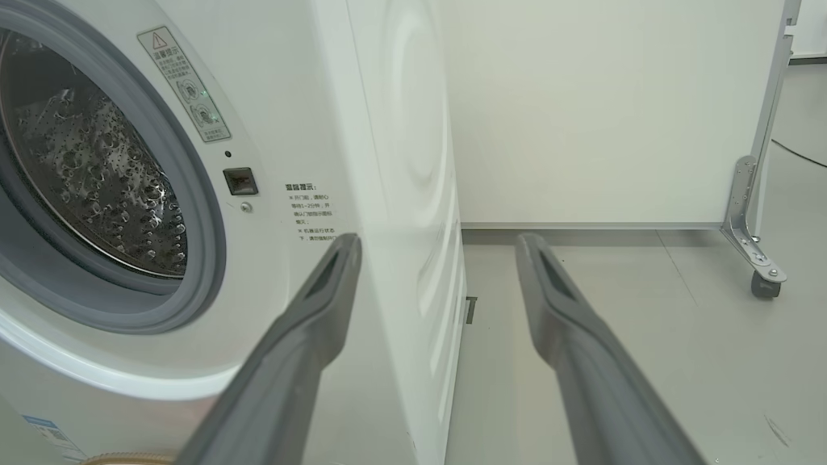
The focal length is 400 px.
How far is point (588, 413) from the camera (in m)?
0.065
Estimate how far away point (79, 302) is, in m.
0.418
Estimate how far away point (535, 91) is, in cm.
80.1
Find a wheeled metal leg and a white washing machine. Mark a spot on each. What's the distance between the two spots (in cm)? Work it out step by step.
Wheeled metal leg: pixel (768, 277), depth ≈ 72.6 cm
White washing machine: pixel (177, 103), depth ≈ 27.7 cm
Offset across the image ≈ 85.1 cm
Depth offset = 72.6 - 27.7 = 44.9 cm
Total distance = √(offset across the image² + depth offset²) = √(85.1² + 44.9²) = 96.2 cm
